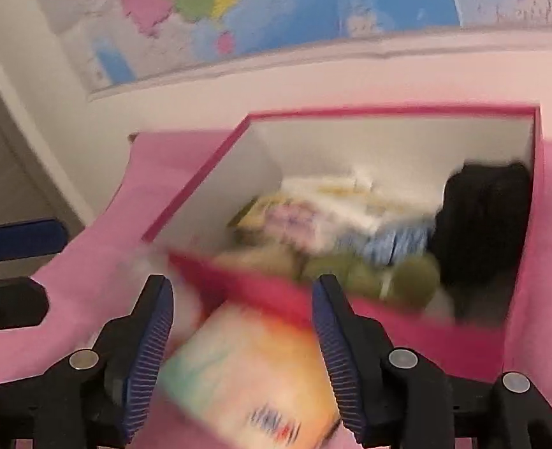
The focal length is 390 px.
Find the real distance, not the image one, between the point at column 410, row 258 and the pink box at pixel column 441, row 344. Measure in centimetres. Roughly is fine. 5 cm
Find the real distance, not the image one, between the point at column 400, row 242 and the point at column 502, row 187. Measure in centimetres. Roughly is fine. 8 cm
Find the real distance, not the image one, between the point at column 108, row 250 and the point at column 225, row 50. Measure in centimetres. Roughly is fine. 31 cm
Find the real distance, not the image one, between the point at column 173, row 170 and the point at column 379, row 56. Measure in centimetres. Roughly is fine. 38 cm
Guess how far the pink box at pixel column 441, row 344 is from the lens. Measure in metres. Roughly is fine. 0.17 m
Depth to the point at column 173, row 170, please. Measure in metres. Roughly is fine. 0.60 m
